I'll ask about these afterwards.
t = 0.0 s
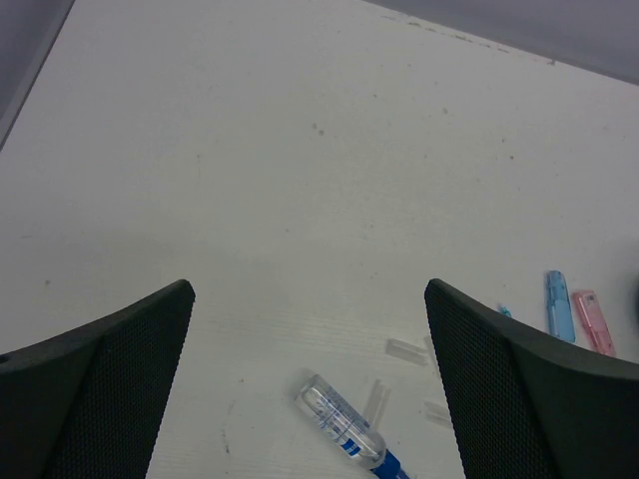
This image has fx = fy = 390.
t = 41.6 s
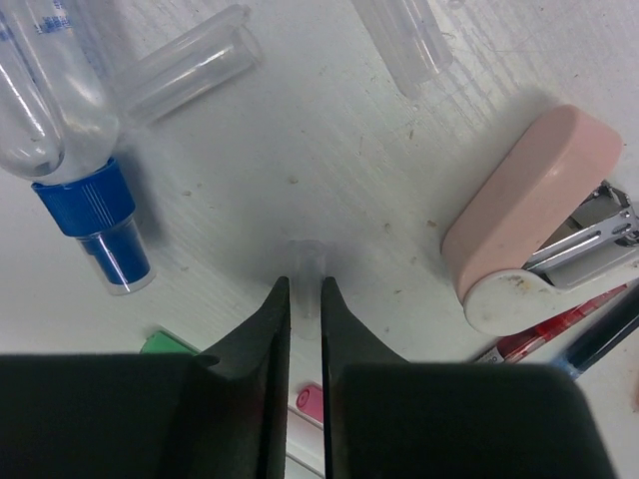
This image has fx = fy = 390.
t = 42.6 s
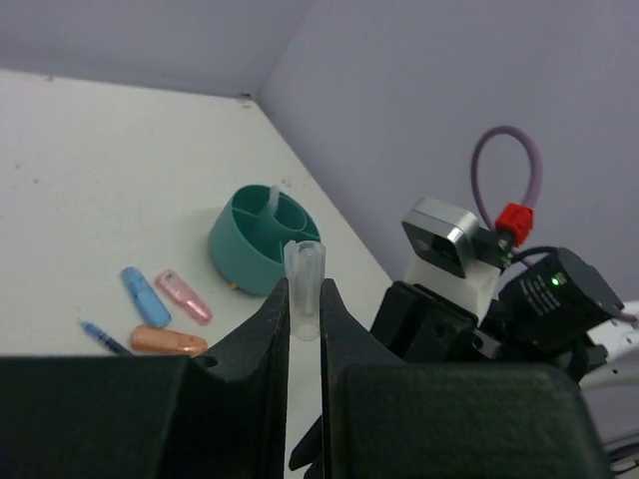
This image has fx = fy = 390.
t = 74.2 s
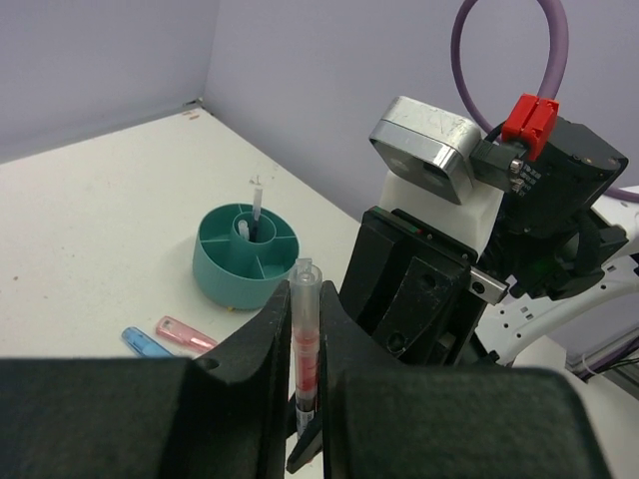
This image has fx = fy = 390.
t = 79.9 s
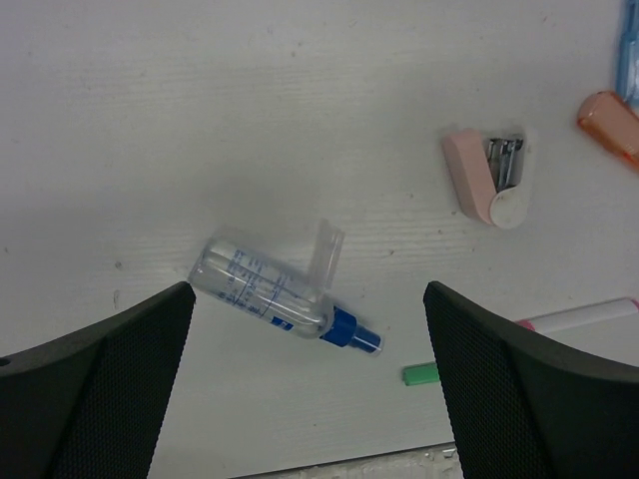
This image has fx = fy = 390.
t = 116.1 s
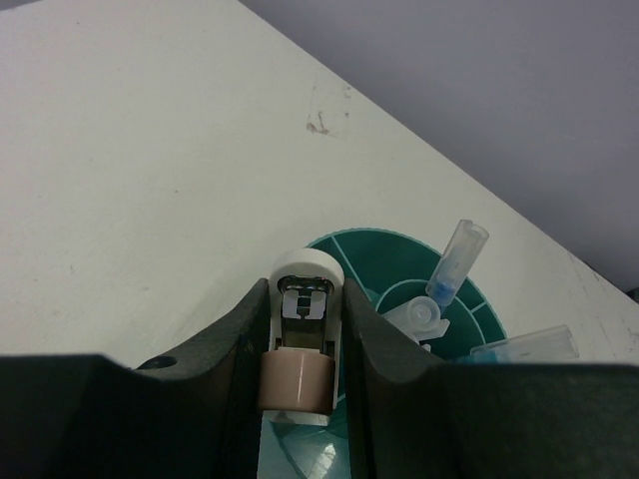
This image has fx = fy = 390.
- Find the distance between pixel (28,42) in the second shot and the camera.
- about 90 mm
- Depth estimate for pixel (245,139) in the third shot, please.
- about 814 mm
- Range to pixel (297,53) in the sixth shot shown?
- about 449 mm
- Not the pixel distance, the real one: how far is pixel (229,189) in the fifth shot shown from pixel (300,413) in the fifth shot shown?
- about 168 mm
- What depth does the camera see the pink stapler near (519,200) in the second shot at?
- about 108 mm
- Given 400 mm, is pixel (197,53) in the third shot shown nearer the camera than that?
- no
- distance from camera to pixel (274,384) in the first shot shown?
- about 355 mm
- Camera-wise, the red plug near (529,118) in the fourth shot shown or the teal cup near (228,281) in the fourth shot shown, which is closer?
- the red plug
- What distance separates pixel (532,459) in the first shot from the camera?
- about 78 mm
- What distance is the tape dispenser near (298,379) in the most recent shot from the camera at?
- about 108 mm
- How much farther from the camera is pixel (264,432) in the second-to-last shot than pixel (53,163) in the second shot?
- 181 mm
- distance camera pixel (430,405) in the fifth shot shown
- about 299 mm
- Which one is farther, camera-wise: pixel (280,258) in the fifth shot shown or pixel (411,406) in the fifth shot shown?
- pixel (411,406) in the fifth shot shown
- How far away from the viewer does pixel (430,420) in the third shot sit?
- about 33 mm
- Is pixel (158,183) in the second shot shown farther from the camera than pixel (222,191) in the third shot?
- no
